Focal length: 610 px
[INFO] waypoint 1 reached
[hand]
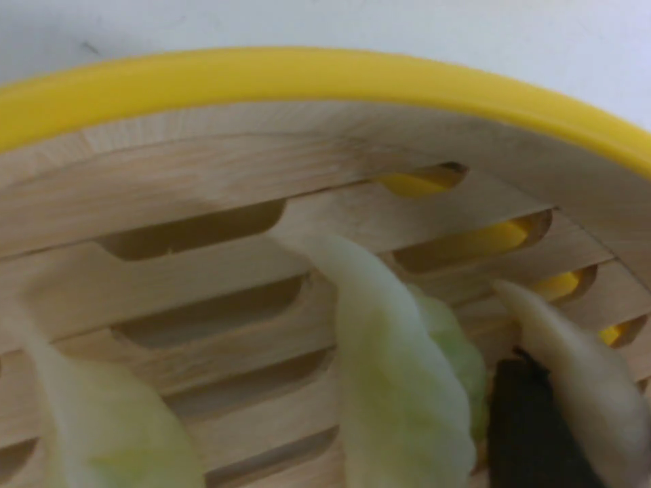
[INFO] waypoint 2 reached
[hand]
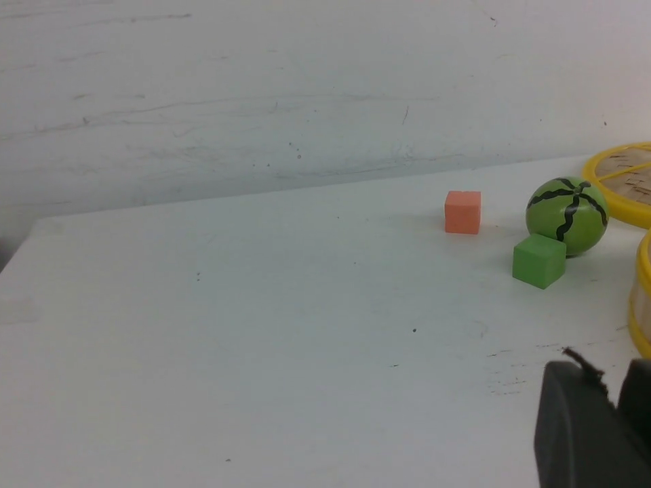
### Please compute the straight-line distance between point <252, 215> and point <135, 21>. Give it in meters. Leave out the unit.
0.255

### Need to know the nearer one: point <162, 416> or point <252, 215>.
point <162, 416>

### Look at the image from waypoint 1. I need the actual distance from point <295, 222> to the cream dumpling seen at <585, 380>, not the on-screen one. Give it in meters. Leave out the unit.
0.062

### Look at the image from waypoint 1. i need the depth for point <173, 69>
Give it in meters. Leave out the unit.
0.071

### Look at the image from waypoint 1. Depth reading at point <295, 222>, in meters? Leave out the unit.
0.116

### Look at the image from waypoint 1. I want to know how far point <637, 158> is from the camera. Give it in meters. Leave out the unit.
0.090

